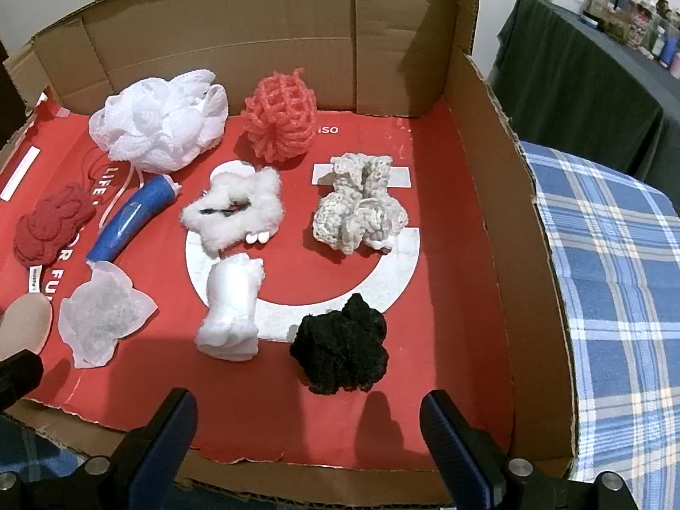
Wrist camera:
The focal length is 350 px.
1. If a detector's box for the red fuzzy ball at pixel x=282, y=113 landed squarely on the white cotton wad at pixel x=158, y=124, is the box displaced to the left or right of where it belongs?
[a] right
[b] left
[b] left
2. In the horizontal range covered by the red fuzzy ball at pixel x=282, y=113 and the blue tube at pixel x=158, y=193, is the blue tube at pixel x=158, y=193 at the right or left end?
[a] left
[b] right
[a] left
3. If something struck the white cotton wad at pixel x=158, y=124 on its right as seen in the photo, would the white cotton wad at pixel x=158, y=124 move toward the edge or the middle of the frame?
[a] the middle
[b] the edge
[b] the edge
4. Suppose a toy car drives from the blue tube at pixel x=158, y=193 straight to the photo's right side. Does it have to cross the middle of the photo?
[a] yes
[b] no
[a] yes
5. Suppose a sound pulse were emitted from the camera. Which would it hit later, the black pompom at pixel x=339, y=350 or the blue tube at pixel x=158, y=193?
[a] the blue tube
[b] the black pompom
[a] the blue tube
